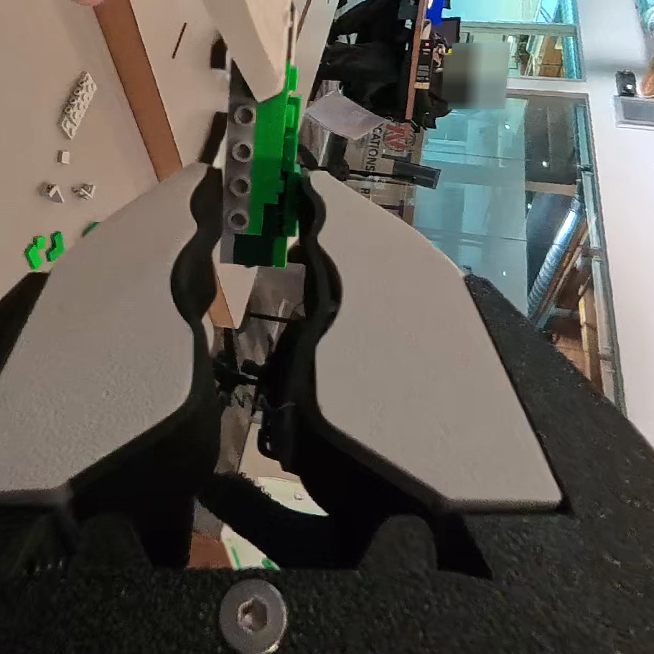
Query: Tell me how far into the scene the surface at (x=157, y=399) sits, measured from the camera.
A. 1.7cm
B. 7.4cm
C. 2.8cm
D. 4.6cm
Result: B
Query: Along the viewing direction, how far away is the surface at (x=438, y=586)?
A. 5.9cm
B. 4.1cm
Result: A
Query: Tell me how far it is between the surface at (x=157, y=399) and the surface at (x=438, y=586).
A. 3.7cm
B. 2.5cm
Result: A
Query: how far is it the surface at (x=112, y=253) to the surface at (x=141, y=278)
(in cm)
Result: 0.9cm
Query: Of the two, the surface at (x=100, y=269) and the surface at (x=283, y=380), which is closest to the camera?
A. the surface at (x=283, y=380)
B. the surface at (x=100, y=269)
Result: B
